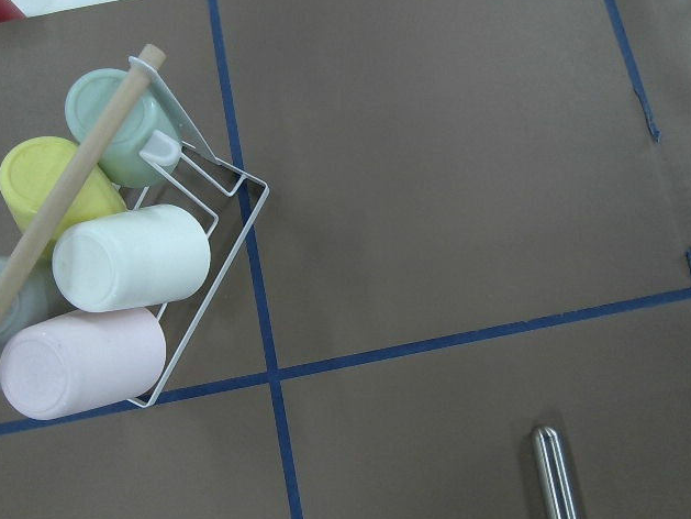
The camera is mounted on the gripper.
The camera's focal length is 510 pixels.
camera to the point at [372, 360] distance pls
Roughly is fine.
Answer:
46 cm
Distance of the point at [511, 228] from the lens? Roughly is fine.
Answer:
48 cm
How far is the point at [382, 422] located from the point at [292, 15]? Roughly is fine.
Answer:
40 cm
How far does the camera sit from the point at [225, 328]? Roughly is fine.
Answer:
46 cm
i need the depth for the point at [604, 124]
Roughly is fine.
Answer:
50 cm
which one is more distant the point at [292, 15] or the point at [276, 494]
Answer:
the point at [292, 15]
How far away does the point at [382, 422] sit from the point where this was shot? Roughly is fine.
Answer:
45 cm
